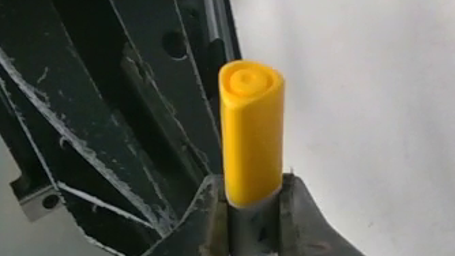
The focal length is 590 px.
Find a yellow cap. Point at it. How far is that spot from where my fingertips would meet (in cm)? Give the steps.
Where the fingertips would meet: at (257, 188), depth ≈ 14.9 cm
Yellow cap: at (251, 85), depth ≈ 10.9 cm
Forward = object depth − fingertip depth = 10.9 − 14.9 = -4.0 cm
Right of the fingertips ≈ -0.1 cm
Down from the fingertips ≈ -2.4 cm
Straight-line distance = √(forward² + right² + down²) = √((-4.0)² + (-0.1)² + (-2.4)²) = 4.7 cm
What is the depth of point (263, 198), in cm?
12.3
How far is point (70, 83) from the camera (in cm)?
16.7
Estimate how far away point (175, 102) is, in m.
0.174
